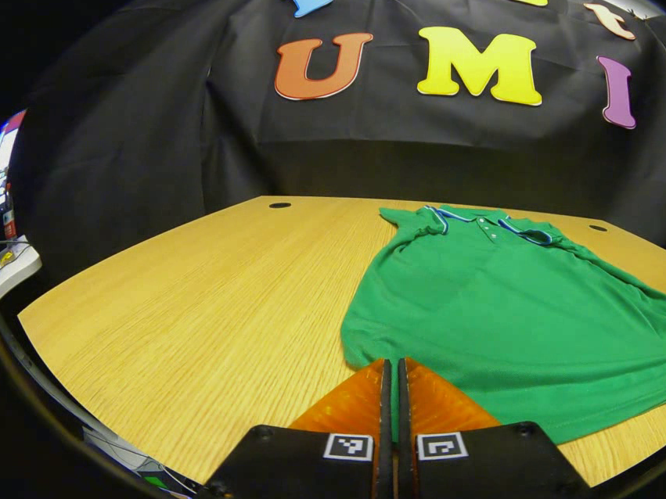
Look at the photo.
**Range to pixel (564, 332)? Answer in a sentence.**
That's 126 millimetres.

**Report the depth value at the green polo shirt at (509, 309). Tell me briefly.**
Maybe 174 millimetres.

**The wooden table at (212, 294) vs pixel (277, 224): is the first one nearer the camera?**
yes

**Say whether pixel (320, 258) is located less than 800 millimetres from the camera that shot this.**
yes

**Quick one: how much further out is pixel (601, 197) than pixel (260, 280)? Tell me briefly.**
142 millimetres, approximately.

